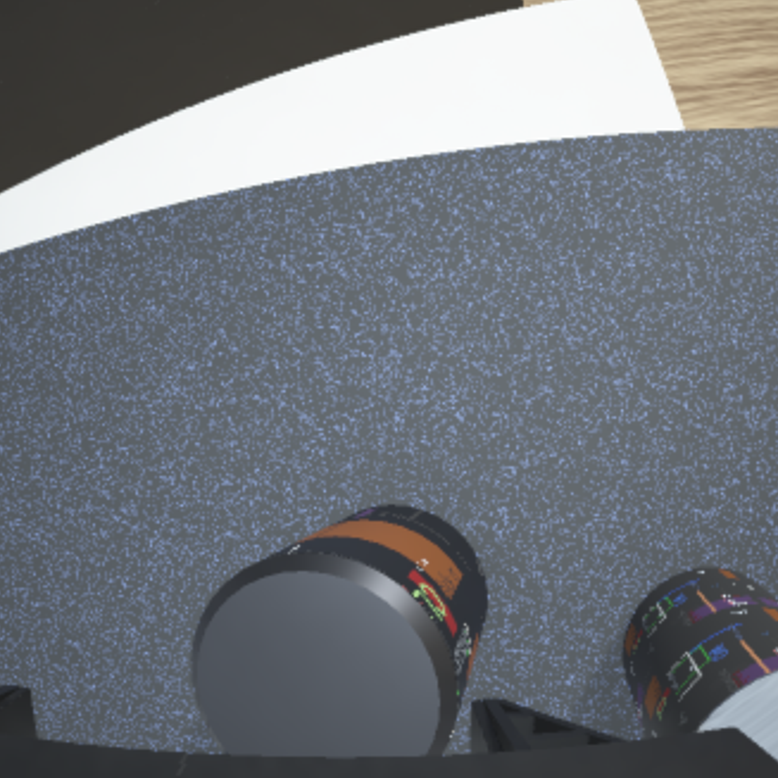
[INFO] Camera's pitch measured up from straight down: 12 degrees
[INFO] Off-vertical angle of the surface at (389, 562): 1 degree
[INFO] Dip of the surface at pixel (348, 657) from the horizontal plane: 0 degrees
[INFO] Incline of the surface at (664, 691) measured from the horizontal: 90 degrees
